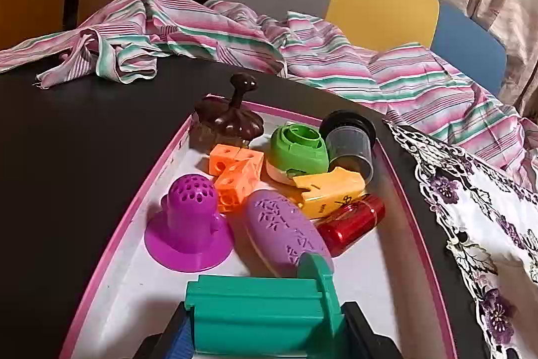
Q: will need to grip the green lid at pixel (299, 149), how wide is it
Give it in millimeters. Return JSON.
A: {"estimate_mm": 50}
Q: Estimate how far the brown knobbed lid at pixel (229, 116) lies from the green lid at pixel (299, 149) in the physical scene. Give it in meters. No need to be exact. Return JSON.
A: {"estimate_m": 0.06}
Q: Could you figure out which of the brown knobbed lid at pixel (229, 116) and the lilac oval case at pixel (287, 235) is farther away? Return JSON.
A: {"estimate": "brown knobbed lid"}
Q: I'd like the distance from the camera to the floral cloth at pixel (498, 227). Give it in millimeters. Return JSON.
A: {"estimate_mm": 328}
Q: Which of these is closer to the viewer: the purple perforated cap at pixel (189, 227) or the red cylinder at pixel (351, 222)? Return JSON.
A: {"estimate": "purple perforated cap"}
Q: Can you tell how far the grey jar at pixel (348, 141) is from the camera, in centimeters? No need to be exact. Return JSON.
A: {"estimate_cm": 26}
